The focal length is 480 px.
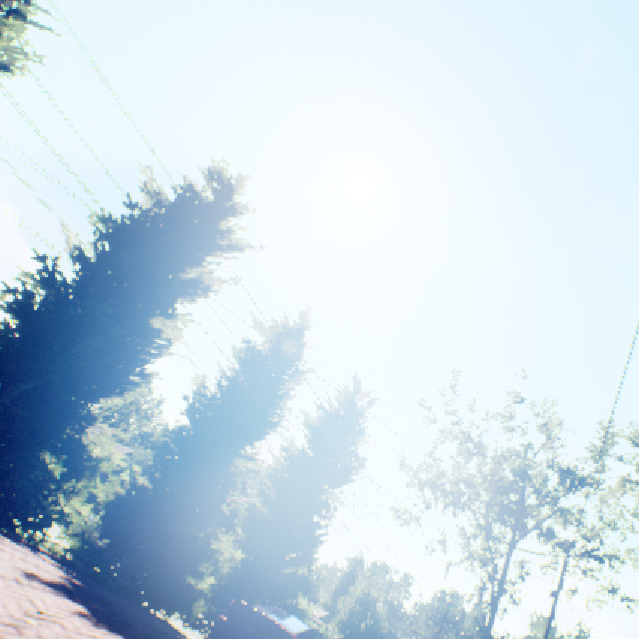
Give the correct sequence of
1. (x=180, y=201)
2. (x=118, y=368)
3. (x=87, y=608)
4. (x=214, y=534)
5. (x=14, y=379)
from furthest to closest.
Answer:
1. (x=214, y=534)
2. (x=180, y=201)
3. (x=118, y=368)
4. (x=14, y=379)
5. (x=87, y=608)

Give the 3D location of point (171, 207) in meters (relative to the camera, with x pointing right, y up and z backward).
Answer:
(-3.71, 2.76, -13.13)

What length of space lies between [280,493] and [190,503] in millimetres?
5361

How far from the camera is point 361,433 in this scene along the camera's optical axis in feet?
66.8

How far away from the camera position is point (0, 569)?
531 cm

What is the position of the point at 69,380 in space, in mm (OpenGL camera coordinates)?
(-5385, -1432, -10959)

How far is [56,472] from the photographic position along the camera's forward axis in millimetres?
9211

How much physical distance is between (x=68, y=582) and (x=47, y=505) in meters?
3.95

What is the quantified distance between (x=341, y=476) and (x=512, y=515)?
18.4 m

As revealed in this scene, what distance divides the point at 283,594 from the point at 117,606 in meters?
12.0

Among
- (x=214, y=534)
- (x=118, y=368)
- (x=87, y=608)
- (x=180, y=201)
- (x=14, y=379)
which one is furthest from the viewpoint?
(x=214, y=534)

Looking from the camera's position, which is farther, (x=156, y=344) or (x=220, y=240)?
(x=220, y=240)

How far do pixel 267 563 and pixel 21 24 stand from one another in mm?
16827

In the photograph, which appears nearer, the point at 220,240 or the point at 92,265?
the point at 92,265

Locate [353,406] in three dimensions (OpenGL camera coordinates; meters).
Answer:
(1.62, -3.99, -21.06)

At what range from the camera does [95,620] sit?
523 cm

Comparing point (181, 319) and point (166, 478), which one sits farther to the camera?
point (166, 478)

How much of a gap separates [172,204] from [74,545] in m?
9.47

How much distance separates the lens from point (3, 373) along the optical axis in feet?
34.6

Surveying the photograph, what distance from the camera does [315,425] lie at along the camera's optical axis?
20.2 m

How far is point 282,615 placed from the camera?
33.4ft

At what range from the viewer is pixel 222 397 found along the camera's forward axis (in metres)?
15.6

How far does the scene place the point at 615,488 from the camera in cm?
2816
